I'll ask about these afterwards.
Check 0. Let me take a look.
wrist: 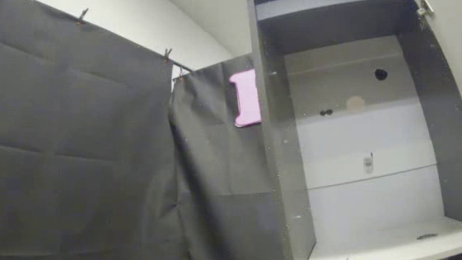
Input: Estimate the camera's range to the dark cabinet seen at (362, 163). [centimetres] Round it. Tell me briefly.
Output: Roughly 65 centimetres from the viewpoint.
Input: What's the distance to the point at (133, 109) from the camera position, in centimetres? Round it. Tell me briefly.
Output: The point at (133, 109) sits about 123 centimetres away.
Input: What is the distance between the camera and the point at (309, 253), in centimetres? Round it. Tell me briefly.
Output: Around 51 centimetres.
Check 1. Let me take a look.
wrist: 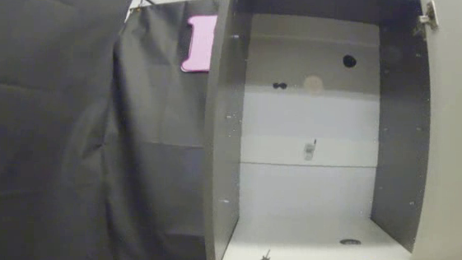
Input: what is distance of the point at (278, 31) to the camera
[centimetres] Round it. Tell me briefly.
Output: Roughly 69 centimetres.
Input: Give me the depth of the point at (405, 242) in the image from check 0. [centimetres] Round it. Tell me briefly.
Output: Maybe 42 centimetres.
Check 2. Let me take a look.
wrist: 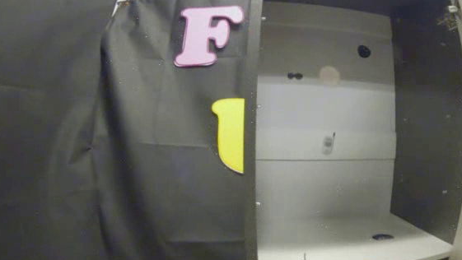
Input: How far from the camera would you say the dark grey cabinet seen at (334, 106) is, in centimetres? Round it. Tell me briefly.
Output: Roughly 62 centimetres.
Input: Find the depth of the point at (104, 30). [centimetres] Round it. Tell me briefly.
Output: It's 105 centimetres away.
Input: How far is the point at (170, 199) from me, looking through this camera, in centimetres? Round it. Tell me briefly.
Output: Roughly 95 centimetres from the viewpoint.
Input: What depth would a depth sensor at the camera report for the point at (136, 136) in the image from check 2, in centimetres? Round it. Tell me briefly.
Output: About 99 centimetres.
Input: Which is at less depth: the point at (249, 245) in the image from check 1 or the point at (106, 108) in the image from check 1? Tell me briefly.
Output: Going with the point at (249, 245) in the image from check 1.
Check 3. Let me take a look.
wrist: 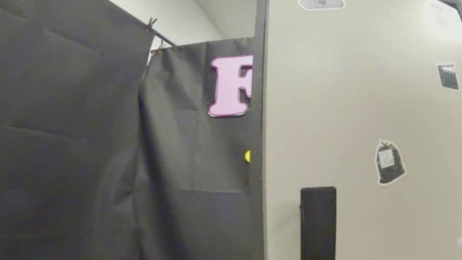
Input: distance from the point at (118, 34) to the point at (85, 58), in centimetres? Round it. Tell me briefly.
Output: About 26 centimetres apart.
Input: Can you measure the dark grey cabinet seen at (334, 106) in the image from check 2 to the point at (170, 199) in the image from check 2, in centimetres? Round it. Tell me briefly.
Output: approx 69 centimetres
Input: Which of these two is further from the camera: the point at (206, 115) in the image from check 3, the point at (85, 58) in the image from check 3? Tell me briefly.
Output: That's the point at (206, 115) in the image from check 3.
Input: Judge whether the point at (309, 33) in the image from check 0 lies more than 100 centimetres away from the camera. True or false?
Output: false
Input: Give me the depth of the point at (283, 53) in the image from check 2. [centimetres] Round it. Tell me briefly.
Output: Close to 64 centimetres.
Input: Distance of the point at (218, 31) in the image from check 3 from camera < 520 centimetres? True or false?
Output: true
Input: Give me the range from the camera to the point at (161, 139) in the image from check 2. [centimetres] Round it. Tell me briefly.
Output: Somewhere near 99 centimetres.
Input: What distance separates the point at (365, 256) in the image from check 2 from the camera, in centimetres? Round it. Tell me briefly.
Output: It's 37 centimetres away.
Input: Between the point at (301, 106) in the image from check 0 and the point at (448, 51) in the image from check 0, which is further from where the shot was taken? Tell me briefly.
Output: The point at (301, 106) in the image from check 0, I'd say.
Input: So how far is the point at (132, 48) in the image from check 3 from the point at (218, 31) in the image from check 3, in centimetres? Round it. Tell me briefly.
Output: Looks like 219 centimetres.
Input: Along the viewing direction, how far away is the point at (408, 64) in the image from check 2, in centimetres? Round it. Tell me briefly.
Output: Looks like 53 centimetres.
